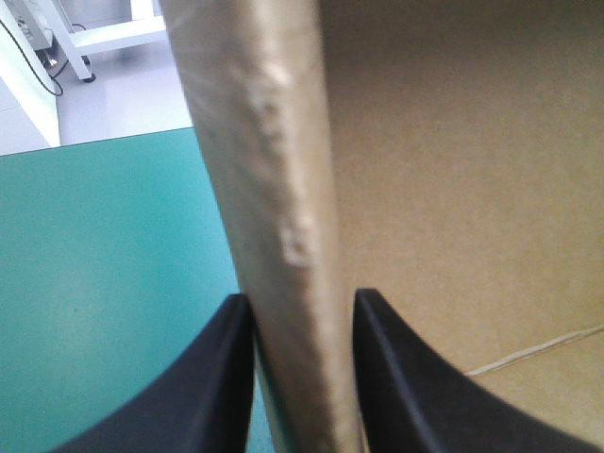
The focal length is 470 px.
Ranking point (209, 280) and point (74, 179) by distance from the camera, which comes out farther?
Point (74, 179).
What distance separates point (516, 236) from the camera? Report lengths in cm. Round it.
About 19cm.
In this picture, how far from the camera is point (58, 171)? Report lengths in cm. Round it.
About 60cm.
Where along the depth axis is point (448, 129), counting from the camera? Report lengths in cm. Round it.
About 17cm.
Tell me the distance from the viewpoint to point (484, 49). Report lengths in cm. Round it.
About 16cm.
